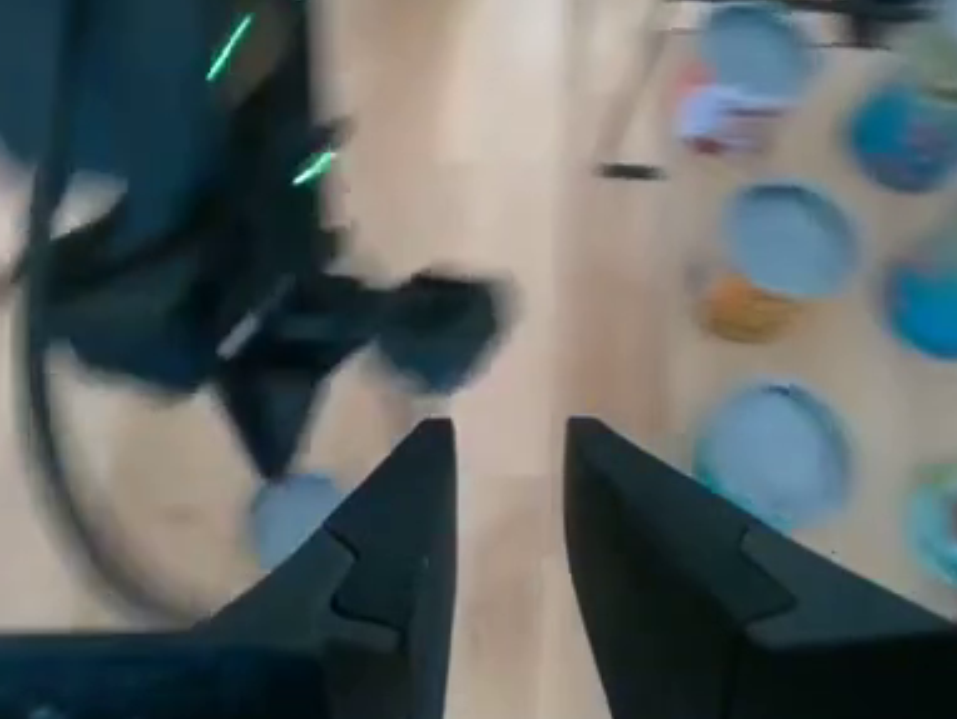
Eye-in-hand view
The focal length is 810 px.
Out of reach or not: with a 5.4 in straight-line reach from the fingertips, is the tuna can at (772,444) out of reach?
yes
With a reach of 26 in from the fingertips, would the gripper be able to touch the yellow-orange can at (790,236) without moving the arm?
yes
